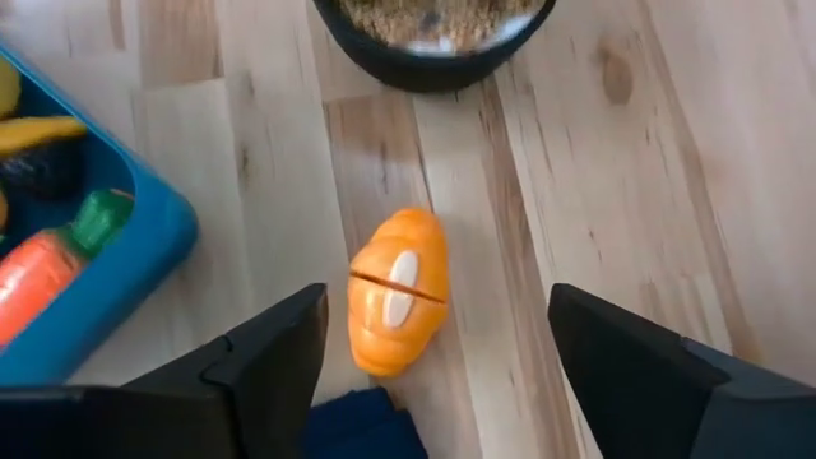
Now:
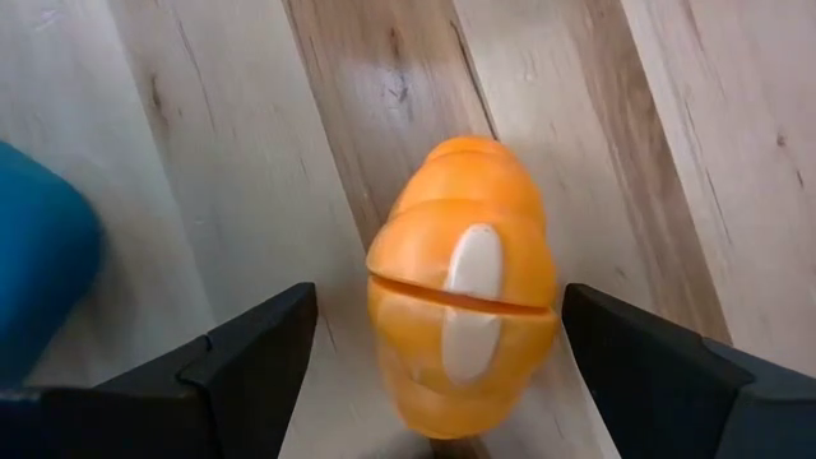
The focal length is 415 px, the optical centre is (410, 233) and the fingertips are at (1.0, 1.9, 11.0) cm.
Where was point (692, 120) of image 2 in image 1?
[544, 216]
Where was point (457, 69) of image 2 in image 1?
[416, 170]
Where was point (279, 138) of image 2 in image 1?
[310, 191]
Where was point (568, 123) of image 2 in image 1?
[473, 208]
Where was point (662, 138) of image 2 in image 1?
[526, 224]
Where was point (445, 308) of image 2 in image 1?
[387, 289]
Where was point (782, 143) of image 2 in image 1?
[591, 235]
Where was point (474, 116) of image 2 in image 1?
[422, 197]
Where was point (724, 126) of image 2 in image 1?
[561, 222]
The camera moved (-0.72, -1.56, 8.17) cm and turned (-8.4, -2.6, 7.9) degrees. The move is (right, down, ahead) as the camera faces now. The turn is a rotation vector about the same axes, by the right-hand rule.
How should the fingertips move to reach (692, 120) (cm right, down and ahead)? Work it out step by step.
In image 1: (544, 216)
Lens distortion: small
Without the rotation = (544, 216) rotated by (8.4, 2.6, -7.9) degrees = (560, 133)
Parallax in x = 560 − 692 = -132 px
Pixels from centre = 560 − 410 = 150 px
Depth = (focal length × move right − pixels from centre × move ahead) / parallax = (415 × (-0.72) − 150 × 8.17) / (-132) = (-298.8 − 1225.5) / (-132) = -1524.3 / (-132) = 11.5 cm
Right of the camera = (x − centre x) × depth / focal length = (692 − 410) × 11.5 / 415 = 7.8 cm
Down from the camera = (y − centre y) × depth / focal length = (120 − 233) × 11.5 / 415 = -3.1 cm
Offset = (right, down, depth) − fingertips = (7.8, -3.1, 11.5) − (1.0, 1.9, 11.0) = (6.8, -5.0, 0.5) cm
Between the fingers? no
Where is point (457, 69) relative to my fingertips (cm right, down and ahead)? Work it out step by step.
In image 1: (416, 170)
Lens distortion: small
Without the rotation = (416, 170) rotated by (8.4, 2.6, -7.9) degrees = (422, 104)
Parallax in x = 422 − 457 = -35 px
Pixels from centre = 422 − 410 = 12 px
Depth = (focal length × move right − pixels from centre × move ahead) / parallax = (415 × (-0.72) − 12 × 8.17) / (-35) = (-298.8 − 98.04) / (-35) = -396.84 / (-35) = 11.3 cm
Right of the camera = (x − centre x) × depth / focal length = (457 − 410) × 11.3 / 415 = 1.3 cm
Down from the camera = (y − centre y) × depth / focal length = (69 − 233) × 11.3 / 415 = -4.5 cm
Offset = (right, down, depth) − fingertips = (1.3, -4.5, 11.3) − (1.0, 1.9, 11.0) = (0.3, -6.4, 0.3) cm
Between the fingers? no
